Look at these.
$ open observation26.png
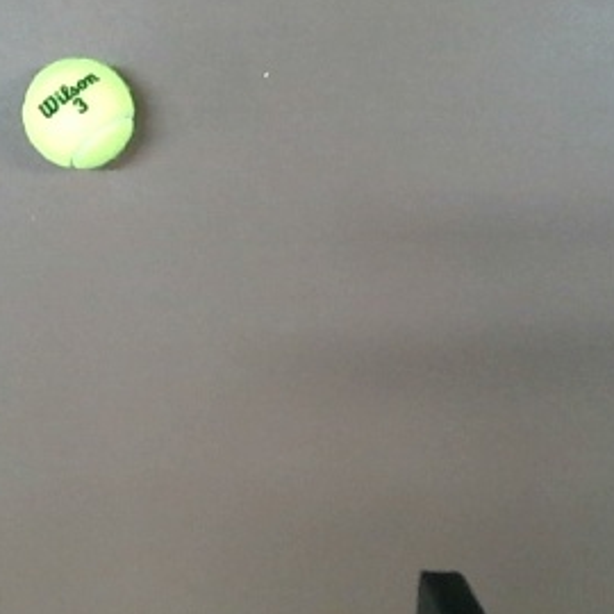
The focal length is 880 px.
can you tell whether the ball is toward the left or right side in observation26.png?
left
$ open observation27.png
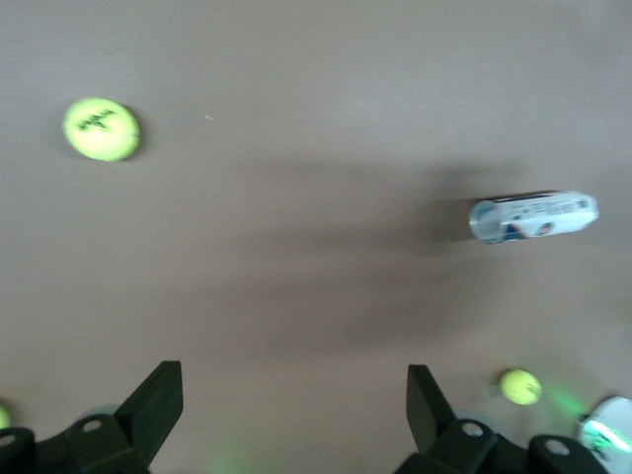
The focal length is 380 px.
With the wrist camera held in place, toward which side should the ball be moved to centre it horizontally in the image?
right
